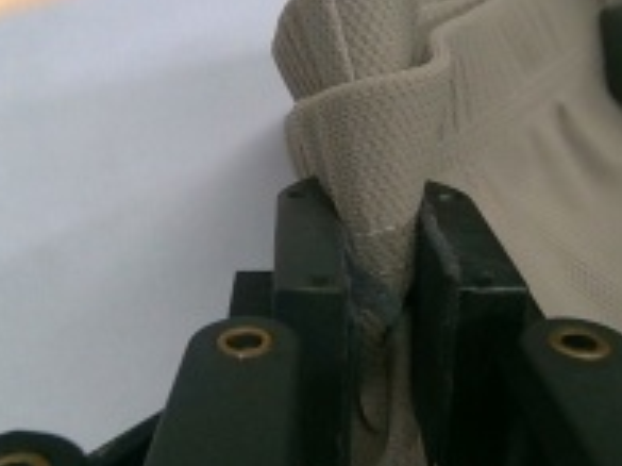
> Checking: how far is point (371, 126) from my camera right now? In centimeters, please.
9.0 cm
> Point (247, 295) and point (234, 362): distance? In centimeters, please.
2.0 cm
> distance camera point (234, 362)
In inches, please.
2.8 in
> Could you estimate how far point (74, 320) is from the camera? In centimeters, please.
12.2 cm
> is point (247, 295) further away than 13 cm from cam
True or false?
false
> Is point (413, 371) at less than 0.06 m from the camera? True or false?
false
